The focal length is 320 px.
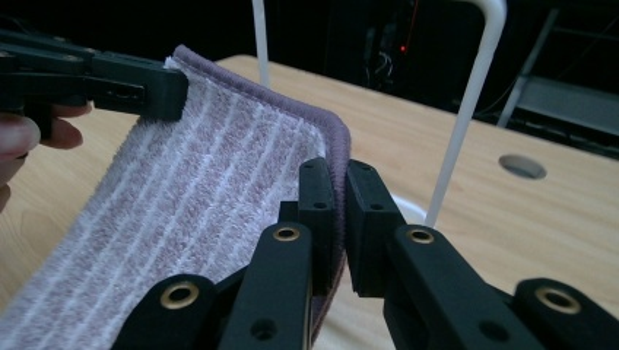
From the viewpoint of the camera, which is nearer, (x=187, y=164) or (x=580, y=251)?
(x=187, y=164)

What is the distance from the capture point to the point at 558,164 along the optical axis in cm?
37.0

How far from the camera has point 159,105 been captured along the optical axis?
0.149 meters

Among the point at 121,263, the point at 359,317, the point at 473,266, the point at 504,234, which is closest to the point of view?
the point at 121,263

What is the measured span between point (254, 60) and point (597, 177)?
572 mm

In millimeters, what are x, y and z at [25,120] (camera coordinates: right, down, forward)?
(-116, -22, 129)

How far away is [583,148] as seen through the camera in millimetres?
1609

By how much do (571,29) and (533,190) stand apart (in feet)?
4.612

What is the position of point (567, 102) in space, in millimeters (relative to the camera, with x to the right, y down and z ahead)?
(1075, -300, 1311)

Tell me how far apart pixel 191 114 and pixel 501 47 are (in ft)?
6.451

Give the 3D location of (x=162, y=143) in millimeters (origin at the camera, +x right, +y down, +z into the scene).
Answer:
(-72, -15, 156)

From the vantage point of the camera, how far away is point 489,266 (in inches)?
9.84

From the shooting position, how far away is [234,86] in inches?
5.77

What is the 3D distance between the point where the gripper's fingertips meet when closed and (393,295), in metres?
0.047

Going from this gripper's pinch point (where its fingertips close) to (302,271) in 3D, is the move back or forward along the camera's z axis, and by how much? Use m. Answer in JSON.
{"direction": "back", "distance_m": 0.057}

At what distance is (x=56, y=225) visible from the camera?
0.275 meters

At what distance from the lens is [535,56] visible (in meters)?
1.283

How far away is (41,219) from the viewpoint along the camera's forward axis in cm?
28.1

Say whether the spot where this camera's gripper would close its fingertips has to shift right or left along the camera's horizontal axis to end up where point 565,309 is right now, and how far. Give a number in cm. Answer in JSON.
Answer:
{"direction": "right", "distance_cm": 3.1}

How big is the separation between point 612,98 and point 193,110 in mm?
1645

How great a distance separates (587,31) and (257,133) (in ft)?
5.753

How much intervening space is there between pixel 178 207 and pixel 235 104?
0.055 m

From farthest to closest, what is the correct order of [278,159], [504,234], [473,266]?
[504,234] → [473,266] → [278,159]

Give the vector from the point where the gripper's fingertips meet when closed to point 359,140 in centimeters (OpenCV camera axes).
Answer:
(5.5, -4.9, 28.8)

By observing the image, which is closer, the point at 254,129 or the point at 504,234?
the point at 254,129

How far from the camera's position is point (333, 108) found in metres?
0.475
